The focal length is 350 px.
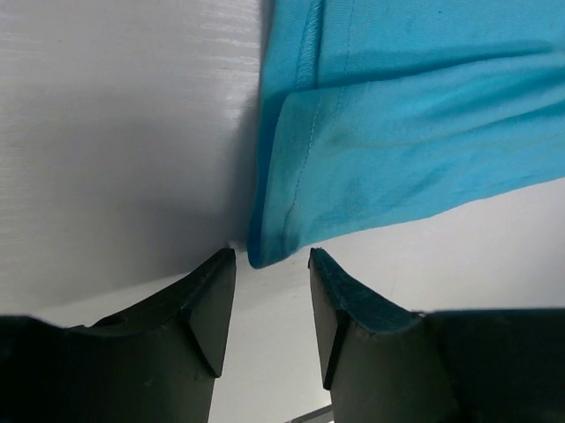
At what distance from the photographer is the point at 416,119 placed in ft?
0.470

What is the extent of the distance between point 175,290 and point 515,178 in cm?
21.5

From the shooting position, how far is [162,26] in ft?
0.307

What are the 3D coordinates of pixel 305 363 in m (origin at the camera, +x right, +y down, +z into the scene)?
(0.014, 0.100, 0.234)

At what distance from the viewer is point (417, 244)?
0.211 m

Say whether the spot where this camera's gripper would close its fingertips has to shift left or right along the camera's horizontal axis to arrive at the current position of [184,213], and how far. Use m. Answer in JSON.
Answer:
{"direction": "left", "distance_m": 0.032}

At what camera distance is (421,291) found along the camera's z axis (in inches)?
9.81

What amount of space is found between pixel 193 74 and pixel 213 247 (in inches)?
2.72

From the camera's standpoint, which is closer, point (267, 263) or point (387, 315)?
point (387, 315)

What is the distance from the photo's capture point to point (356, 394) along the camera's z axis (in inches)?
2.54

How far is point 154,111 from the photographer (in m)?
0.105

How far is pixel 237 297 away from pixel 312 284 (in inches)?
2.06

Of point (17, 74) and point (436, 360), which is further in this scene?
point (17, 74)

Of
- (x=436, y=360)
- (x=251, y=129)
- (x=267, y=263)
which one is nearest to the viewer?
(x=436, y=360)

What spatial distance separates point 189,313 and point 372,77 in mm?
106

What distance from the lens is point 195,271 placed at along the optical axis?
0.111m

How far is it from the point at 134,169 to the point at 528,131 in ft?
0.634

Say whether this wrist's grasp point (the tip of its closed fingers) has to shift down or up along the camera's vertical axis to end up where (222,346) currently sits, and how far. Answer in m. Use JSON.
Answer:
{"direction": "down", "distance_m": 0.028}

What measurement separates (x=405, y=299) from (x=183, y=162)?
0.628 ft

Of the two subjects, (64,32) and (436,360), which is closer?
(436,360)

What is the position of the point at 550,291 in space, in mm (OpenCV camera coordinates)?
(303, 85, 390)

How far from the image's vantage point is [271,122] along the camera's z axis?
0.123 metres

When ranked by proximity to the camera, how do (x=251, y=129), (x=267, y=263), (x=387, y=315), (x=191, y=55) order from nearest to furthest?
(x=387, y=315) < (x=191, y=55) < (x=251, y=129) < (x=267, y=263)

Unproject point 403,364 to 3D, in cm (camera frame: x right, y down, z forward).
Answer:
(1.5, 1.9, 4.3)

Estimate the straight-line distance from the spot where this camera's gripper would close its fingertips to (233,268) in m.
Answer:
0.018

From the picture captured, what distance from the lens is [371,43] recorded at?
122 millimetres

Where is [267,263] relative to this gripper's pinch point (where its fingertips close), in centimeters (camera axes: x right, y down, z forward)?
(-0.2, 0.4, 0.4)
